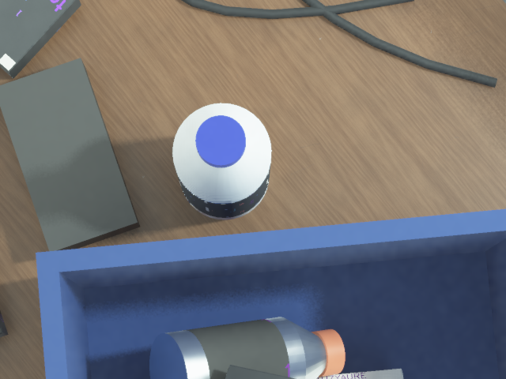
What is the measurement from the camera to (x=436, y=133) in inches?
50.59

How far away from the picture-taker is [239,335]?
1.177 meters

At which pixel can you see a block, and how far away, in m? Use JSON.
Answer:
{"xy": [67, 157], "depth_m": 1.250}

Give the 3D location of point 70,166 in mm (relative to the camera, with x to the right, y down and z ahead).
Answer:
(-122, -16, 1249)

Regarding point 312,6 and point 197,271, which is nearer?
point 197,271

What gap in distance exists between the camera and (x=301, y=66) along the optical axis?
50.79 inches

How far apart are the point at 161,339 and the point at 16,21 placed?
249 mm

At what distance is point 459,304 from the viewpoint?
1.269 meters

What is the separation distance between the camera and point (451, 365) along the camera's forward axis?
1264mm

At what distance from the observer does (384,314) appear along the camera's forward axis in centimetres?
126.8

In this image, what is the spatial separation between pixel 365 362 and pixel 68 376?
0.247 meters

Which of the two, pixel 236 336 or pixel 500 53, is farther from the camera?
pixel 500 53

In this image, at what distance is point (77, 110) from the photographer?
1253 millimetres

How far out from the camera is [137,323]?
126.7cm

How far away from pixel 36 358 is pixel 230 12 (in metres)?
0.272

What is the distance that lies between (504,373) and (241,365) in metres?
0.187

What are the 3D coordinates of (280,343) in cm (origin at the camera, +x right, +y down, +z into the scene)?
(1.7, 9.8, 118.4)

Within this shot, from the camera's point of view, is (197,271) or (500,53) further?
(500,53)
